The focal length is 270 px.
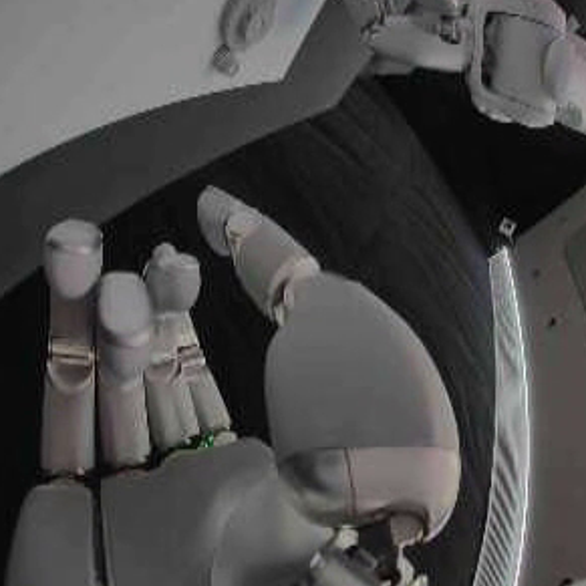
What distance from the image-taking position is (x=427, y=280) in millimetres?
1171

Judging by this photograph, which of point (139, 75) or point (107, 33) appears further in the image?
point (139, 75)

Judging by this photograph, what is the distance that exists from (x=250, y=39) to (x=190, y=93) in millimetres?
69

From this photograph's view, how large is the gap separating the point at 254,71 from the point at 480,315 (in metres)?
1.660

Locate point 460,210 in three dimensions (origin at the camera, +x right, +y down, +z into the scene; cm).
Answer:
(103.4, -38.6, 149.4)

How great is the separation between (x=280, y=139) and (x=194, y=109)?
2.330ft

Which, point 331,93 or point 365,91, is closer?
point 331,93

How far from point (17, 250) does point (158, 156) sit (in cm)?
16.7

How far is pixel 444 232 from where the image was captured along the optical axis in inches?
52.28

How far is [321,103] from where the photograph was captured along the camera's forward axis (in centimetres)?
53.4

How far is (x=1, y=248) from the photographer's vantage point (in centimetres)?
13.8

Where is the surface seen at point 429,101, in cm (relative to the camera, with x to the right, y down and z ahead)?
(84.6, -87.7, 137.5)

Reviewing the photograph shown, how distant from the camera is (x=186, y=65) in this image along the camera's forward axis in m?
0.182

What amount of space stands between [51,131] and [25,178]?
0.044m

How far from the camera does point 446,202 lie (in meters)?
1.410

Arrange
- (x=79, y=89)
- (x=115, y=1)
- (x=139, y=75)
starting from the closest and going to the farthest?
(x=115, y=1), (x=79, y=89), (x=139, y=75)

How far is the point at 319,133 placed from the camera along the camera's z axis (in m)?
0.999

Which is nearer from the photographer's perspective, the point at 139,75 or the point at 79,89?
the point at 79,89

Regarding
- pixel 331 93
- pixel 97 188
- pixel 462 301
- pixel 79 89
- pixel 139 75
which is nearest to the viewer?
pixel 79 89

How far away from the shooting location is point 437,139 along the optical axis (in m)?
1.442

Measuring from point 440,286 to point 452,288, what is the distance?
0.406 feet

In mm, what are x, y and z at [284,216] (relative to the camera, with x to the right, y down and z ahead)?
(-23, -191, 841)

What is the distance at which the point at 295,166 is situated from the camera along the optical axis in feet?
2.982
